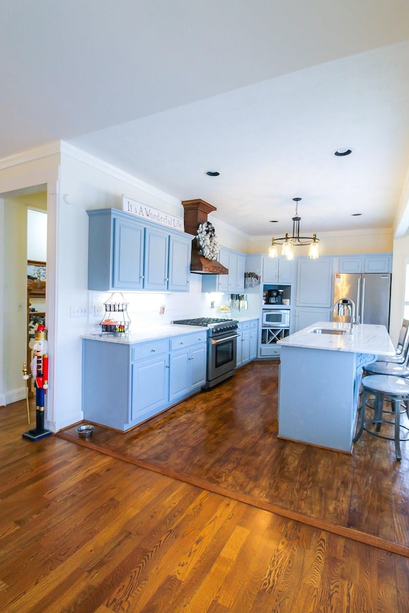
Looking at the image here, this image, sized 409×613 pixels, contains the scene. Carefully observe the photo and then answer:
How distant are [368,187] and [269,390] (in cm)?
295

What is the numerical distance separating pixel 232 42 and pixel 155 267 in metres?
2.38

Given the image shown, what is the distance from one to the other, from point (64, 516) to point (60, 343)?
1.56m

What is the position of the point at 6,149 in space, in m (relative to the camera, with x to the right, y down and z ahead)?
(-1.91, -1.52, 3.19)

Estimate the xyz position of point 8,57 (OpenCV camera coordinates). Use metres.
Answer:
(-1.15, -1.46, 1.95)

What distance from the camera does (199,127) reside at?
8.69 ft

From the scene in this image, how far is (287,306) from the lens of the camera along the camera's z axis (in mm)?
6707

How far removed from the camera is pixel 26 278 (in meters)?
4.10

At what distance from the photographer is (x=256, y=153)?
3100 mm

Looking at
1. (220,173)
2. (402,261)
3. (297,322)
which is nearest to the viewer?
(220,173)

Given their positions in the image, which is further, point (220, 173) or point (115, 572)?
point (220, 173)

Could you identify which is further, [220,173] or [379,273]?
[379,273]

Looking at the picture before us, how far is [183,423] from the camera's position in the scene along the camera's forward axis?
11.0 feet

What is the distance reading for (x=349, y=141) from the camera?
110 inches

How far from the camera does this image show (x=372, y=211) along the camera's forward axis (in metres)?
5.03

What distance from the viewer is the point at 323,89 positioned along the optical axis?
2.11 metres

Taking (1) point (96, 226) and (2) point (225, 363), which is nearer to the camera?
(1) point (96, 226)

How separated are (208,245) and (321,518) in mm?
3722

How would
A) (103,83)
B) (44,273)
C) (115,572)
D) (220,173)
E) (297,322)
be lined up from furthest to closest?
(297,322)
(44,273)
(220,173)
(103,83)
(115,572)

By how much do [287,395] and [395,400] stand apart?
904 millimetres

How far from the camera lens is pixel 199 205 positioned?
470 centimetres

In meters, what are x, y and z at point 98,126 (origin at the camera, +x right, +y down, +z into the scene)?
(-0.87, -1.47, 2.69)

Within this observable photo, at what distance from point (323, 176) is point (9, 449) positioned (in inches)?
162
